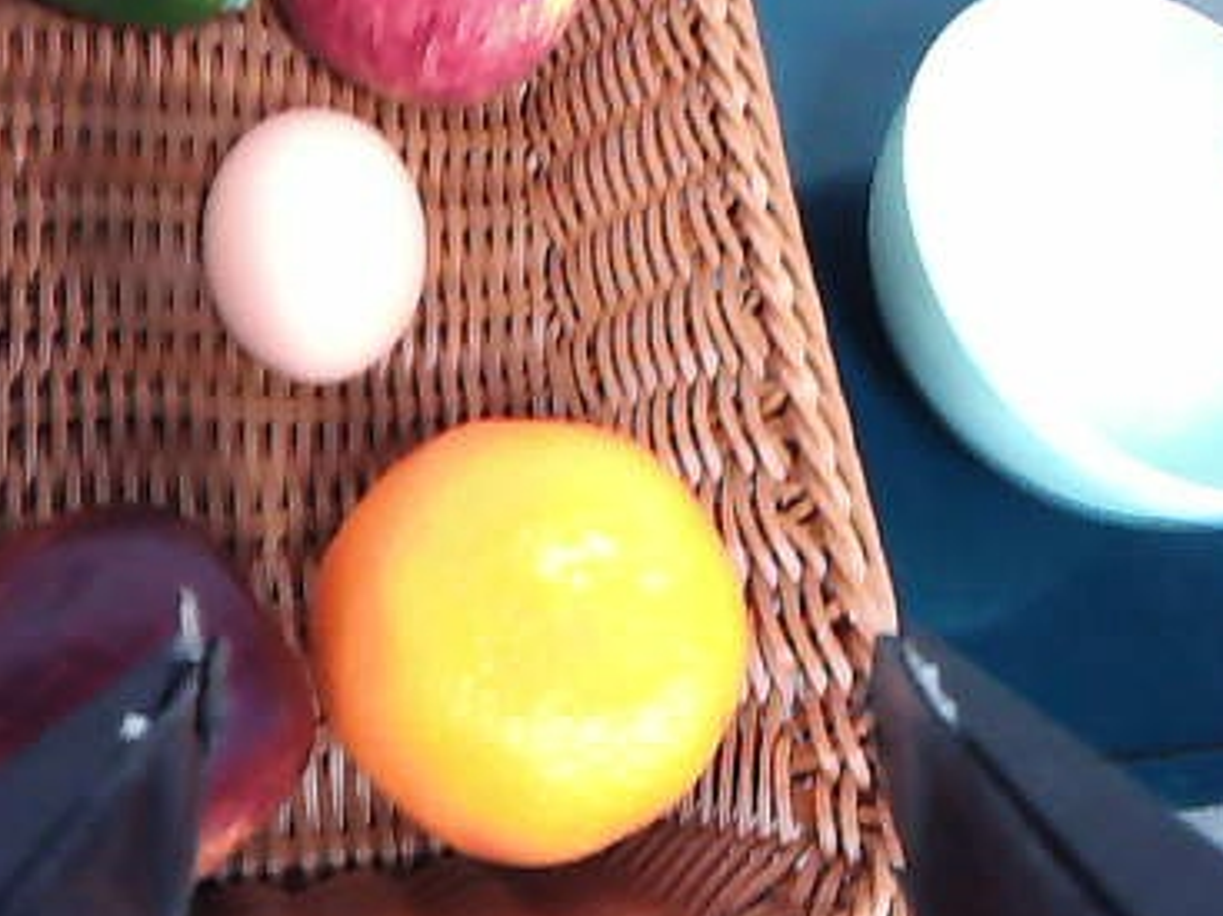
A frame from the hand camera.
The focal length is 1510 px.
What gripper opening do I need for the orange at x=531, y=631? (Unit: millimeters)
About 75 millimeters, judging by the image.
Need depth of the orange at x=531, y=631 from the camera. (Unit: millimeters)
The depth is 250 millimeters.
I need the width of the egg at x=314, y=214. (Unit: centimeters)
Probably around 4.2 centimeters.
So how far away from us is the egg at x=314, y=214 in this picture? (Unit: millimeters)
Estimated at 287 millimeters.
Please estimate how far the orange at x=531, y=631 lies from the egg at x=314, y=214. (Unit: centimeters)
Somewhere around 9.1 centimeters.
